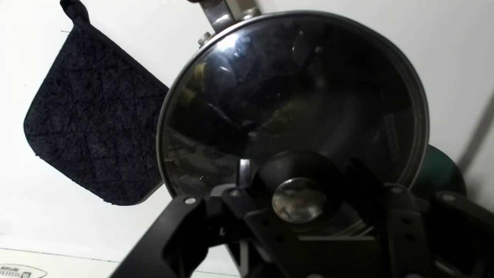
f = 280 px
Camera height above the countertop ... 30 cm.
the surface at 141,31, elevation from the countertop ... 0 cm.
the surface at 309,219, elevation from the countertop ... 18 cm.
